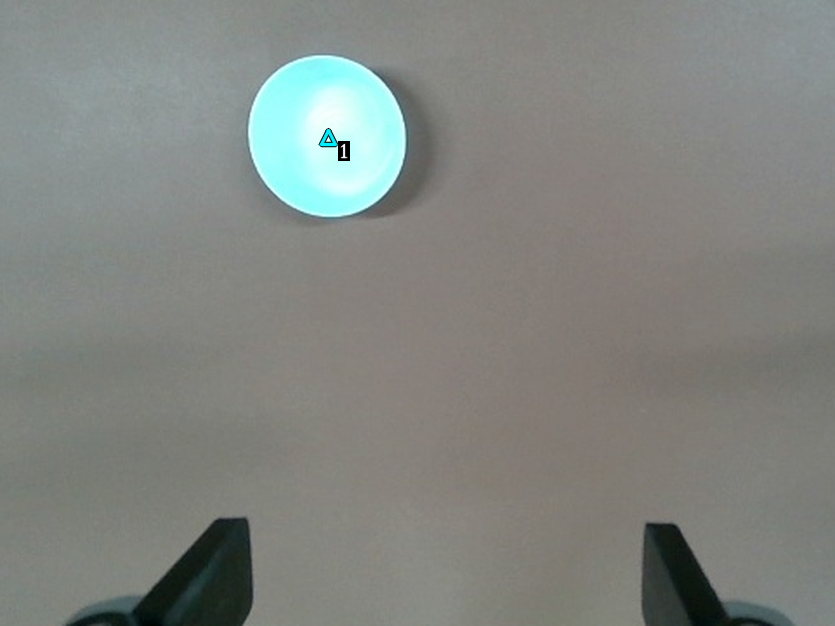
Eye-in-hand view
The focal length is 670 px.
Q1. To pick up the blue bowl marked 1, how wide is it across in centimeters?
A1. 12.1 cm

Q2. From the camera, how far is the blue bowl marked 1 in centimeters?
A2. 54.4 cm

